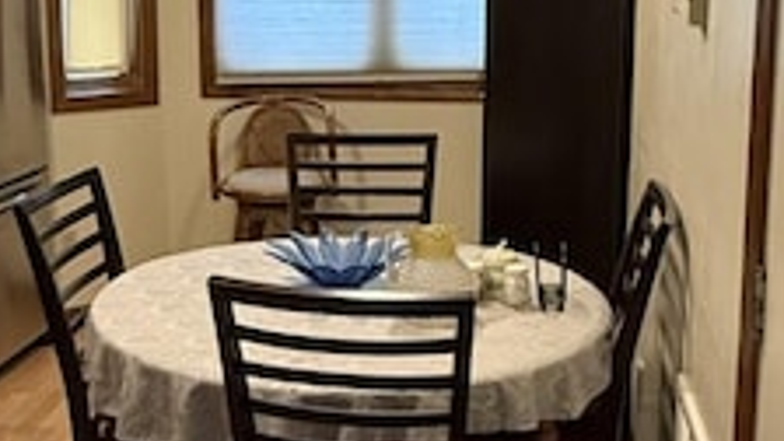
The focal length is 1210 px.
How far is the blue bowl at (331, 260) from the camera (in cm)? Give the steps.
Endpoints: (266, 254), (398, 254)
True size ≈ 30.2 cm
Size in pixels = 398 - 266 = 132 px
Distance = focal length * true size / size in pixels = 1210 * 30.2 / 132 = 276.8 cm
